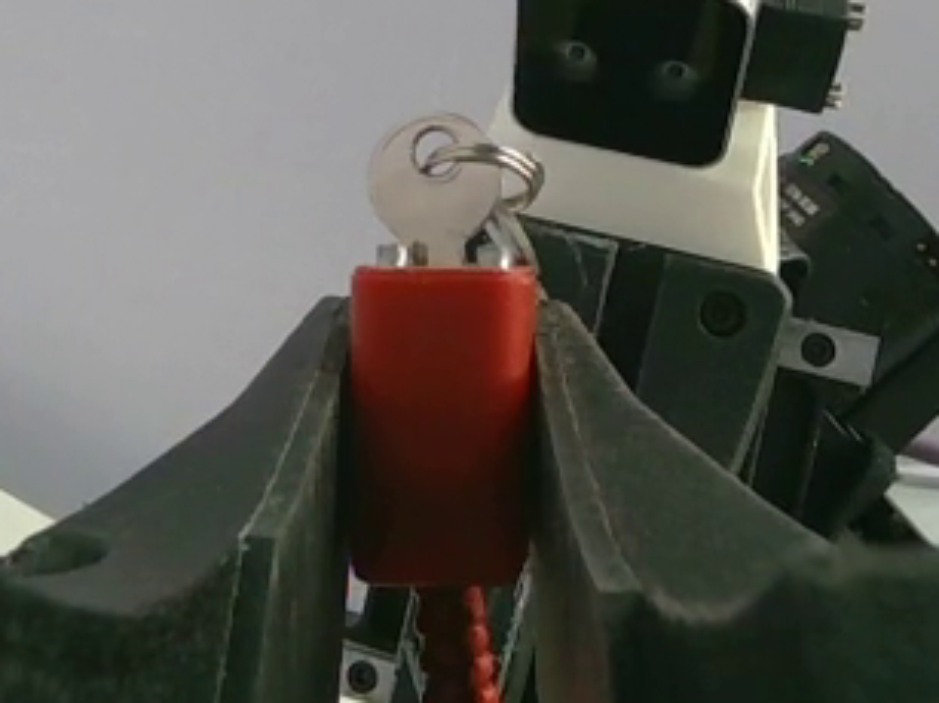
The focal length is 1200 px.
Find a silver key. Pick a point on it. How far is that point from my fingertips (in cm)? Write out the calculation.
Where the fingertips would meet: at (437, 326), depth ≈ 14.9 cm
Silver key: at (432, 209), depth ≈ 12.4 cm
Ahead = object depth − fingertip depth = 12.4 − 14.9 = -2.5 cm
Right of the fingertips ≈ 0.0 cm
Down from the fingertips ≈ -1.5 cm
Straight-line distance = √(ahead² + right² + down²) = √((-2.5)² + 0.0² + (-1.5)²) = 2.9 cm
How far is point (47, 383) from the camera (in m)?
0.66
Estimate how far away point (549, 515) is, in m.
0.10
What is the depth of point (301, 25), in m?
0.63
